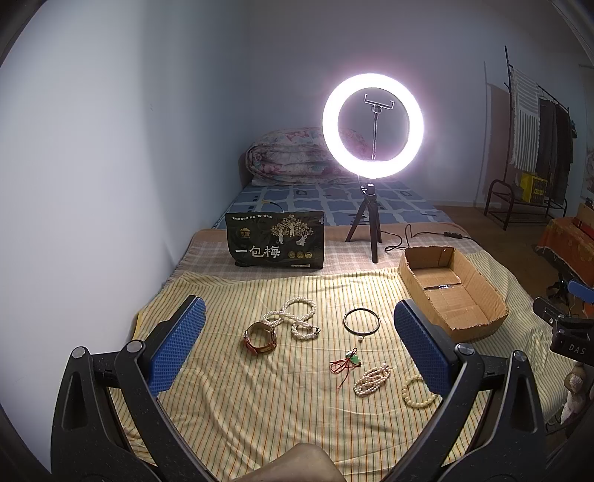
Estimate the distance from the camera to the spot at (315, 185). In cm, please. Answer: 130.4cm
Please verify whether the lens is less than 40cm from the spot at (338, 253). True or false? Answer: false
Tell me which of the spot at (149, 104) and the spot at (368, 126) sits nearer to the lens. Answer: the spot at (149, 104)
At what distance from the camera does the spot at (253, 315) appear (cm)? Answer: 42.3cm
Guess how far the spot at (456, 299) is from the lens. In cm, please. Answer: 40.7cm
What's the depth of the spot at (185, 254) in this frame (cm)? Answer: 63.9cm
